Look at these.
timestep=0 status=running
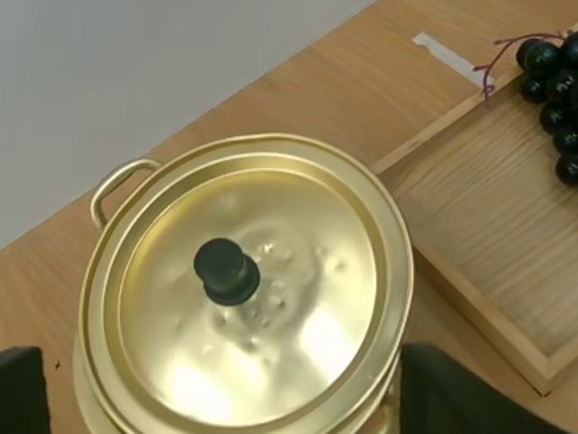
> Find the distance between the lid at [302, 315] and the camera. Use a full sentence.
Measured from the camera, the lid at [302, 315] is 28 centimeters away.
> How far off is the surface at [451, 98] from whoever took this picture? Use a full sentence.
From the lens, the surface at [451, 98] is about 43 centimeters away.
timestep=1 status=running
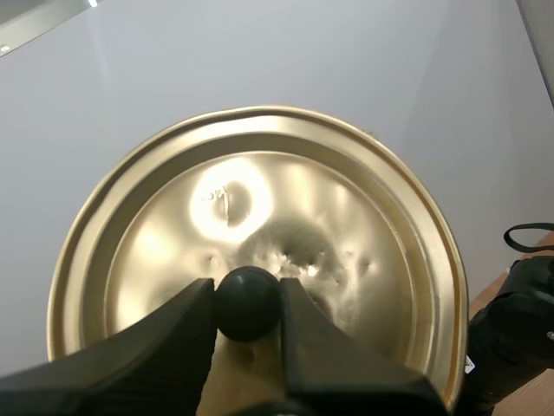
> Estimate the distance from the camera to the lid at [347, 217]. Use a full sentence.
From where the picture was taken, the lid at [347, 217] is about 15 centimeters away.
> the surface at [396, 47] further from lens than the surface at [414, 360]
Yes.
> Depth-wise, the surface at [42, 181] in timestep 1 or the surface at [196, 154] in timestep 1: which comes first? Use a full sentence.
Out of the surface at [42, 181] in timestep 1 and the surface at [196, 154] in timestep 1, closest to the camera is the surface at [196, 154] in timestep 1.
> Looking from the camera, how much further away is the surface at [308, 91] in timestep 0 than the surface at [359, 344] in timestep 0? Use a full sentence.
How much farther the surface at [308, 91] in timestep 0 is than the surface at [359, 344] in timestep 0 from the camera: 19 centimeters.
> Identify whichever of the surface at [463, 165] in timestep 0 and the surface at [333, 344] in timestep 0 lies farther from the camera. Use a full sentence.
Between the surface at [463, 165] in timestep 0 and the surface at [333, 344] in timestep 0, the object deeper in the scene is the surface at [463, 165] in timestep 0.
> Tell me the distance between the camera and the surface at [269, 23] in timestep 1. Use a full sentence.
From where the picture was taken, the surface at [269, 23] in timestep 1 is about 49 centimeters away.
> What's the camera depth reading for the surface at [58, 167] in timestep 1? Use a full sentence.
The depth of the surface at [58, 167] in timestep 1 is 45 centimeters.
